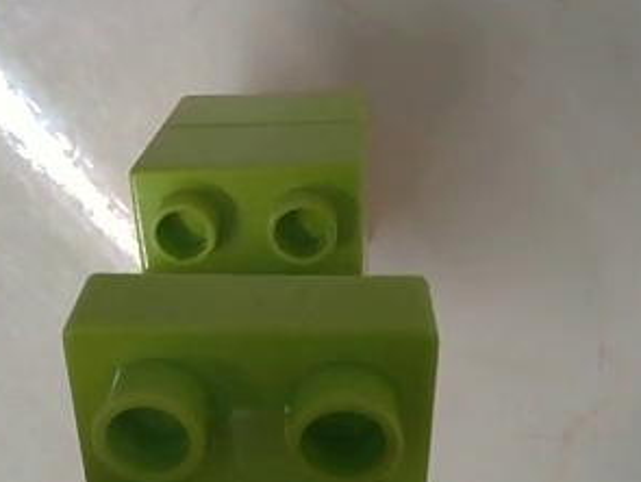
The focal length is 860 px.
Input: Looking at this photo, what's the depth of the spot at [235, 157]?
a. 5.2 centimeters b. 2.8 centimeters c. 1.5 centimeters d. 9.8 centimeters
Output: d
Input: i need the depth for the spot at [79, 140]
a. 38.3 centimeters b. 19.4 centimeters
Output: b
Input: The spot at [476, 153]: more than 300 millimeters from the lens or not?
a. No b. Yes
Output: a
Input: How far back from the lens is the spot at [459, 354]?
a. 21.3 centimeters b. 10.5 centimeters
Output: a
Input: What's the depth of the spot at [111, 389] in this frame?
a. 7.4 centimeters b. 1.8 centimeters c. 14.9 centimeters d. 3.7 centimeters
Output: a
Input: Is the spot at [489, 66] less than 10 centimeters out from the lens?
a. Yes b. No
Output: b
